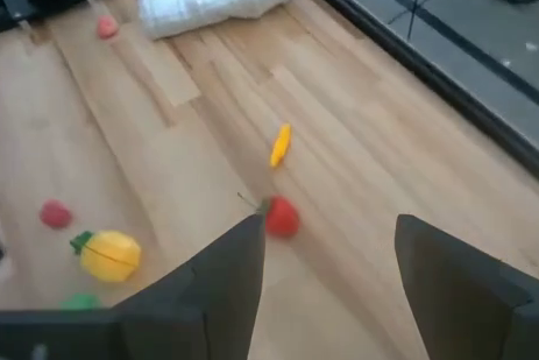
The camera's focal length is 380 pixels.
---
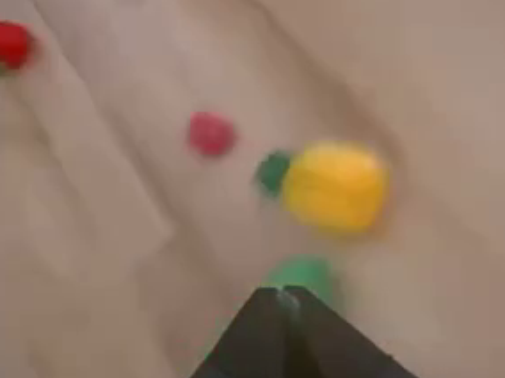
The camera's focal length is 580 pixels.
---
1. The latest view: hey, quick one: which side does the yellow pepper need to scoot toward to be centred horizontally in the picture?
left
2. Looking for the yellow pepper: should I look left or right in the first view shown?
left
